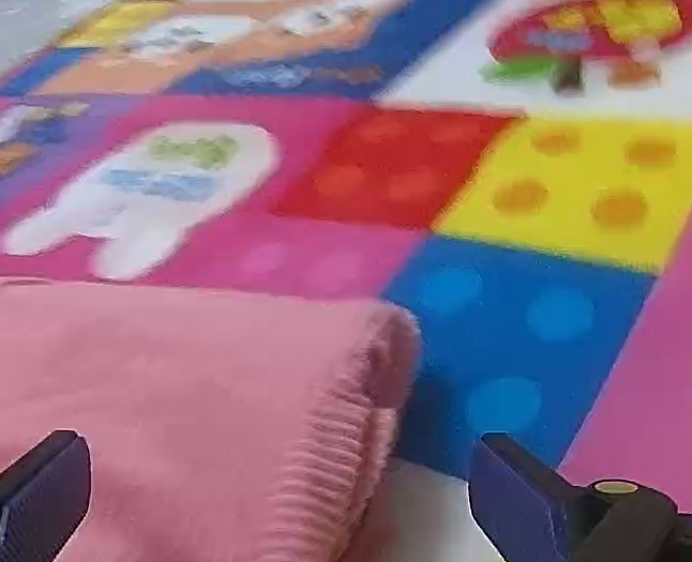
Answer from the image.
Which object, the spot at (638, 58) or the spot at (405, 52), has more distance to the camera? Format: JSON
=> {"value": "spot at (405, 52)"}
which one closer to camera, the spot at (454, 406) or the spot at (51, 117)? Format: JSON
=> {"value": "spot at (454, 406)"}
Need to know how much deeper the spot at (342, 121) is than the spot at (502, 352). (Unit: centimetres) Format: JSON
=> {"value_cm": 16.5}
